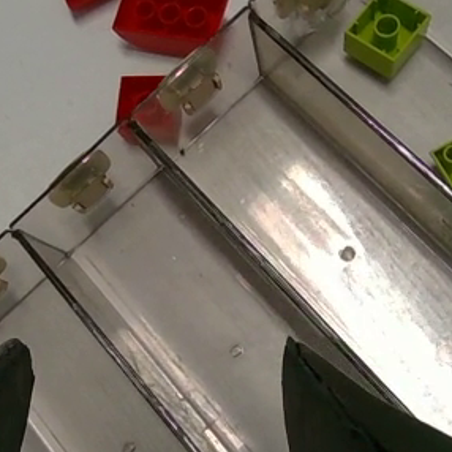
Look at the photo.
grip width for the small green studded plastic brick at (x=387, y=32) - 4 cm
